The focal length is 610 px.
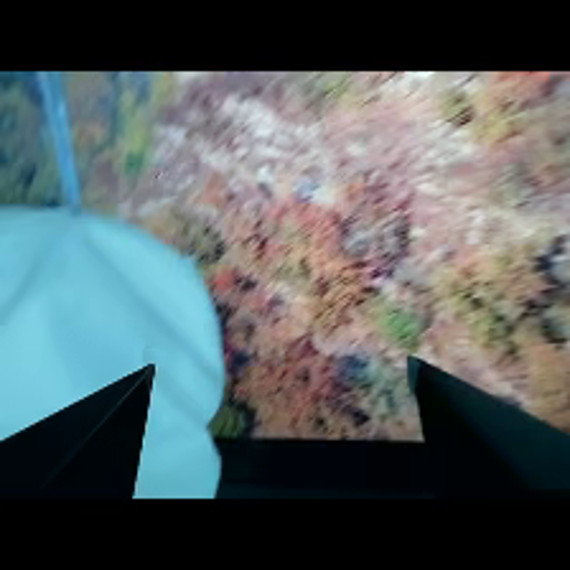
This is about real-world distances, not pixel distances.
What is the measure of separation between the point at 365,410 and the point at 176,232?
6.44 inches

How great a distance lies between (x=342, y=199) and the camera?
371mm

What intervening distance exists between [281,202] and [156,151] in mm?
90

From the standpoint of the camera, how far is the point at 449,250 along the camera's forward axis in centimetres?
35.8

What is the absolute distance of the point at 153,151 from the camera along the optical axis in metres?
0.396

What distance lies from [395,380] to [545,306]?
0.094m

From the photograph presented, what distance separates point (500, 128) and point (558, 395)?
0.511 ft

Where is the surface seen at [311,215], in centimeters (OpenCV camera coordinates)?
(2.8, -4.9, 37.6)

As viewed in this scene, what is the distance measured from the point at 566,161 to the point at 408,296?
0.372 feet

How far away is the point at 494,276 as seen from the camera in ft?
1.152

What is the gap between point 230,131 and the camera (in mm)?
383

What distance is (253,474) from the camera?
14.57 inches

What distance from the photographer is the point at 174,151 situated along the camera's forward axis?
39.2 centimetres

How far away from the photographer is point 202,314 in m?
0.374

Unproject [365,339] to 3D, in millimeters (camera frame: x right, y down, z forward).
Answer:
(61, 28, 376)

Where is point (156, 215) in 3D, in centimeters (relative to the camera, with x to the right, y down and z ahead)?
(-7.1, -5.2, 39.8)

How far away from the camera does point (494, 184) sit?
350mm

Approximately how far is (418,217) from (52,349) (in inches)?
9.29
